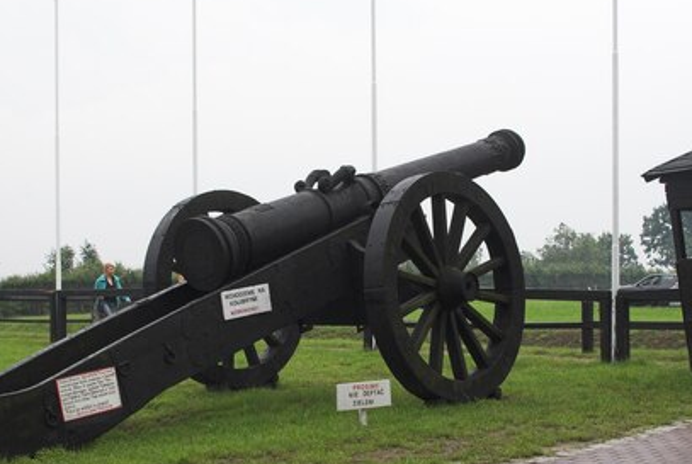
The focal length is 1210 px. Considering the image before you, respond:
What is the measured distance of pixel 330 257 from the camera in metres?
11.2

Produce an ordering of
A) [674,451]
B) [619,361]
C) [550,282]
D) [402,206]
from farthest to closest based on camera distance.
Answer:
[550,282]
[619,361]
[402,206]
[674,451]

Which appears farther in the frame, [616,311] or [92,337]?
[616,311]

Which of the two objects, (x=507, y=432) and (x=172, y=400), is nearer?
(x=507, y=432)

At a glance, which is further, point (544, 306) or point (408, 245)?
point (544, 306)

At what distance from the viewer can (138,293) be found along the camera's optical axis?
20.6 m

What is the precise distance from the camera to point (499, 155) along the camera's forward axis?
1354 centimetres

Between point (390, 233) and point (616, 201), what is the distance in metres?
8.89

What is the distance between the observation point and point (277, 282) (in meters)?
10.6

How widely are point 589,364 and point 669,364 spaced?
3.43ft

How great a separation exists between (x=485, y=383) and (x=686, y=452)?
9.81 ft

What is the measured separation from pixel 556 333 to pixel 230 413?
11919 mm

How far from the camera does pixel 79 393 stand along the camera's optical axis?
889cm

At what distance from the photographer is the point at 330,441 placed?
9290 mm

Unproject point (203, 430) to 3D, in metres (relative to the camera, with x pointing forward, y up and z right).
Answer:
(10.06, -1.66, -1.19)

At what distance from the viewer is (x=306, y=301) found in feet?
35.9

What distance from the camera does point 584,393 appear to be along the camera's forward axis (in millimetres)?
12249

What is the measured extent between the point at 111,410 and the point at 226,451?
953 millimetres

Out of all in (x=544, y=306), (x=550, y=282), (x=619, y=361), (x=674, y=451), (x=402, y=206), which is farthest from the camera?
(x=550, y=282)

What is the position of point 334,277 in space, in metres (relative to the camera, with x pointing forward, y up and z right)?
(11.23, -0.43, -0.11)

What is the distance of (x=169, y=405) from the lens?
1192cm

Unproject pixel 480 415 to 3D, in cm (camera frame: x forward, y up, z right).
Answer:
(1047, -159, 117)

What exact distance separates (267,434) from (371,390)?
3.20 feet
